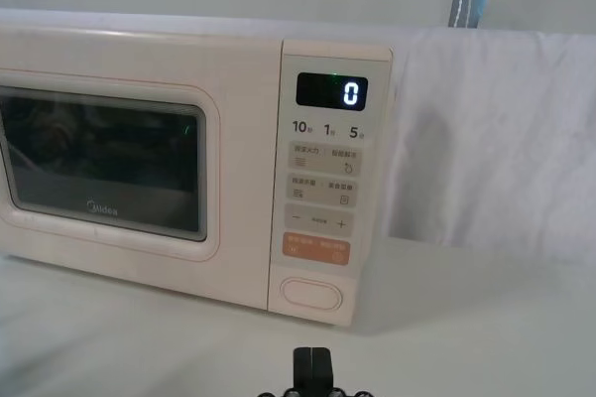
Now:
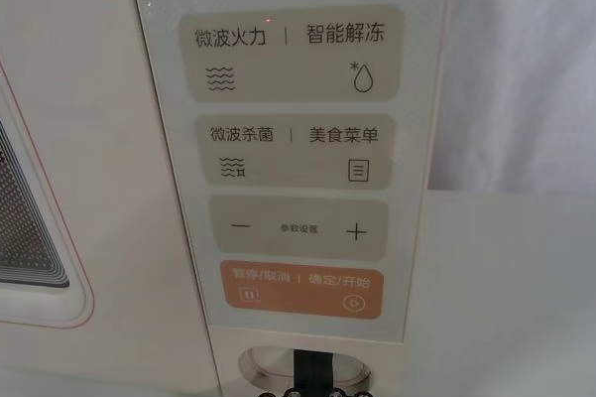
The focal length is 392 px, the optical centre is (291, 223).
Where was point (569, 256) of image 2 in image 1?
[471, 281]
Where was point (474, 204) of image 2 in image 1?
[424, 248]
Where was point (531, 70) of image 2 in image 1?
[469, 170]
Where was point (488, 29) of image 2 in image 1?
[442, 141]
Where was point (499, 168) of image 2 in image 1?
[449, 230]
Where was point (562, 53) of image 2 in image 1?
[488, 162]
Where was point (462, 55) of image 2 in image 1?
[426, 154]
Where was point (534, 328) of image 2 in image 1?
[435, 308]
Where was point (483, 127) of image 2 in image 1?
[439, 202]
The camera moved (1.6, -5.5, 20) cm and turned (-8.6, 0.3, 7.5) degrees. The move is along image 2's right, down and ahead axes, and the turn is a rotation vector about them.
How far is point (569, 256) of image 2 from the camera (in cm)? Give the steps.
Same point in image 1: (471, 281)
Lens distortion: small
Corrected for the turn = (471, 281) rotated by (8.6, -0.3, -7.5) degrees = (470, 198)
Disparity in x = 470 − 569 = -99 px
Pixels from centre = 470 − 291 = 179 px
Depth = (focal length × move right − pixels from centre × move ahead) ÷ disparity = (392 × 1.6 − 179 × 20) ÷ (-99) = (627.2 − 3580) ÷ (-99) = -2952.8 ÷ (-99) = 29.8 cm
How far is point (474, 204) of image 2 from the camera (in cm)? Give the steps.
Same point in image 1: (424, 248)
Lens distortion: small
Corrected for the turn = (424, 248) rotated by (8.6, -0.3, -7.5) degrees = (421, 172)
Disparity in x = 421 − 474 = -53 px
Pixels from centre = 421 − 291 = 130 px
Depth = (focal length × move right − pixels from centre × move ahead) ÷ disparity = (392 × 1.6 − 130 × 20) ÷ (-53) = (627.2 − 2600) ÷ (-53) = -1972.8 ÷ (-53) = 37.2 cm
